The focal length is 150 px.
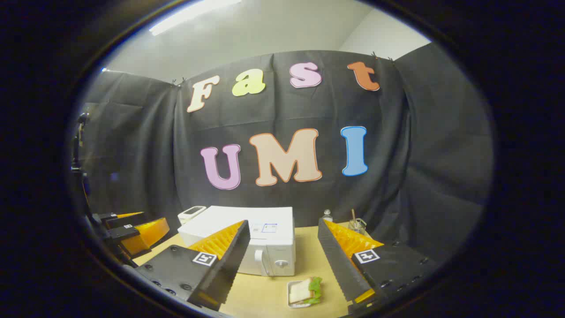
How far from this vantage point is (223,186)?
0.830 metres

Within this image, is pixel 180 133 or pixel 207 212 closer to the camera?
pixel 207 212

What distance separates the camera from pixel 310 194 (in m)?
0.762

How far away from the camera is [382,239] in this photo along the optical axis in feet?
2.259

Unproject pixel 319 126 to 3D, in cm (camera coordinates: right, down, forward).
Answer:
(19.9, -22.6, 72.0)

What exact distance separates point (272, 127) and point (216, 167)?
1.465 feet

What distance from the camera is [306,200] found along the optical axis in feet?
2.519

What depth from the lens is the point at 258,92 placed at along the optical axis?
0.746 m

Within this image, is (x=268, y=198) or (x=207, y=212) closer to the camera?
(x=207, y=212)

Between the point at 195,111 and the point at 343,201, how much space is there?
1.180 m

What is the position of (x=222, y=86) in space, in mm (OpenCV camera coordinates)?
(-411, -590, 761)

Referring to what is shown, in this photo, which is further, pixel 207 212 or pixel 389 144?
pixel 389 144

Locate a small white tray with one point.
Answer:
(291, 296)

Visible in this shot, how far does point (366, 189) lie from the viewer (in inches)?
28.32

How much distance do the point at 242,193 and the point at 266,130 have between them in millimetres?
442

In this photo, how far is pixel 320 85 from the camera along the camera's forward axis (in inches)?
27.77

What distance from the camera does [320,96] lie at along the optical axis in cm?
70.9

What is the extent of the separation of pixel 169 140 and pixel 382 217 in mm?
1708
